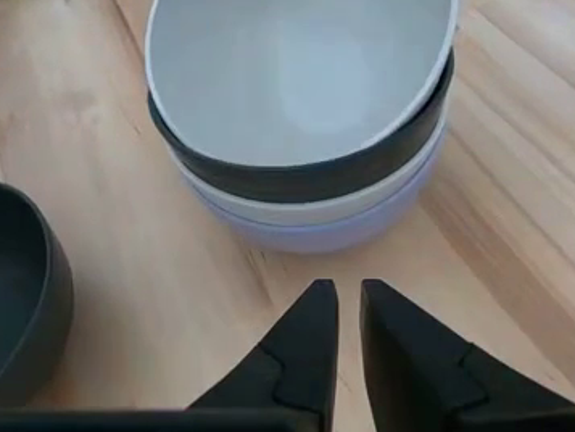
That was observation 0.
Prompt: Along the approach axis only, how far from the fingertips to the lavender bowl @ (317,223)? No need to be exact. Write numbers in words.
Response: one hundred twenty-seven millimetres

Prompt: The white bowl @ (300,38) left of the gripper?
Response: yes

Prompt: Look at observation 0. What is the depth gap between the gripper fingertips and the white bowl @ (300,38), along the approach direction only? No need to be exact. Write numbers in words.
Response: two hundred eight millimetres

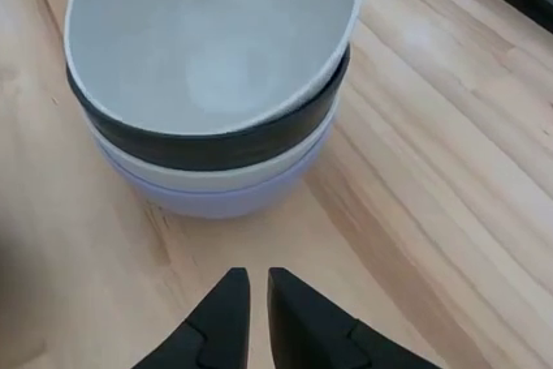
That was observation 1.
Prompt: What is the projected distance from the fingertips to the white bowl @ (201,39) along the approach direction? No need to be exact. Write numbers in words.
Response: one hundred eighty-four millimetres

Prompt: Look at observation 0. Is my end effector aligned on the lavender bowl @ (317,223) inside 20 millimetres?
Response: no

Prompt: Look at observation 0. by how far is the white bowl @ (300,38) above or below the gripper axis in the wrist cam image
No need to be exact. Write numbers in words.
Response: forty-three millimetres up

